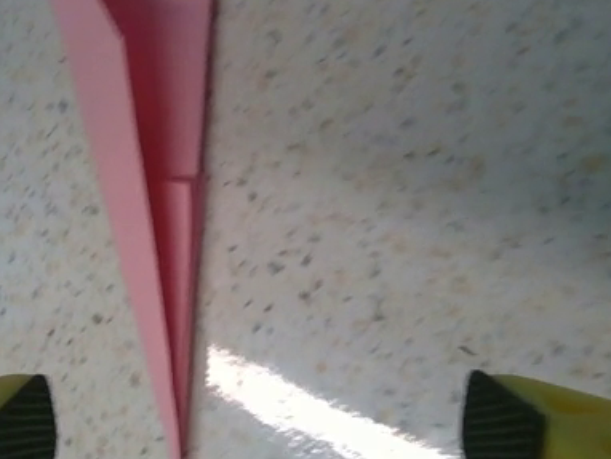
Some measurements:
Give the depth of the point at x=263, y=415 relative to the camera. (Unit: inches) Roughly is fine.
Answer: 7in.
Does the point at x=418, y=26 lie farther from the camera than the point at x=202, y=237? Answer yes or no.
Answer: No.
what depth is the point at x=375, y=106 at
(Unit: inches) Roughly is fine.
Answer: I'd say 6in.
